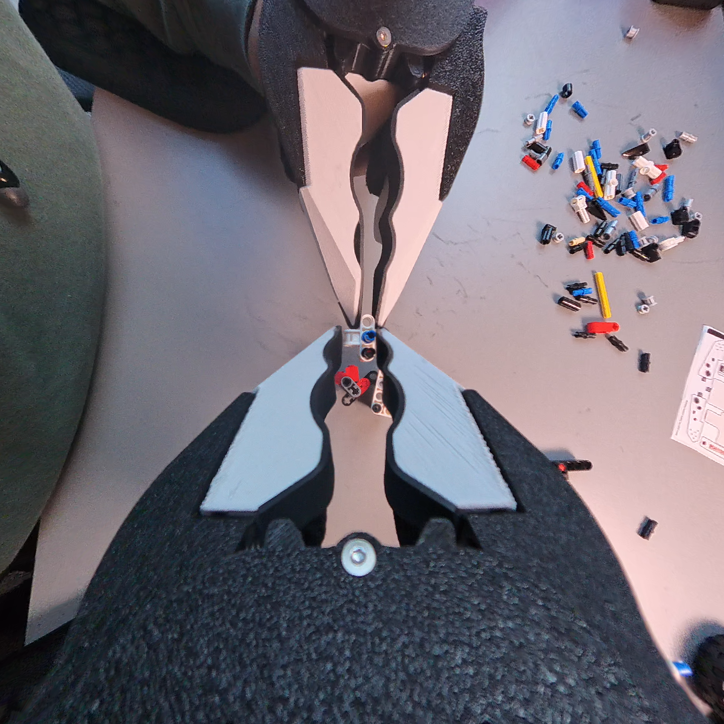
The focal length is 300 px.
Looking at this photo, what's the depth of point (x=514, y=252), in inches?

10.0in

What's the distance between point (x=419, y=51) and point (x=552, y=487), in inches?

6.4in

Is point (x=552, y=487) nearer to the camera than point (x=353, y=155), or the other way round?

point (x=552, y=487)

